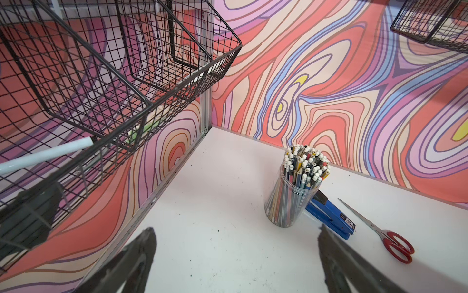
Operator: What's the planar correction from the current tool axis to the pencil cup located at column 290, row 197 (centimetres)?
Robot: Right: 11.4 cm; down: 15.8 cm.
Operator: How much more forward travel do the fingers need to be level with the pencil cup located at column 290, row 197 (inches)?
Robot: 7.6 in.
